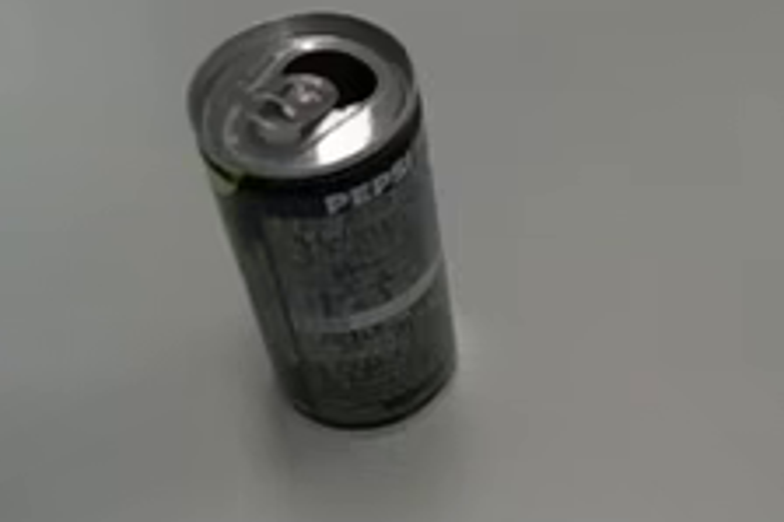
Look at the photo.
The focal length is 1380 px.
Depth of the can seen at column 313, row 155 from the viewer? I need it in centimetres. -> About 29.9 centimetres
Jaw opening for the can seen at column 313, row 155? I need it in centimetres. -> About 4.8 centimetres
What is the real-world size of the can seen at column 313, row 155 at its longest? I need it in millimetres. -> About 108 millimetres
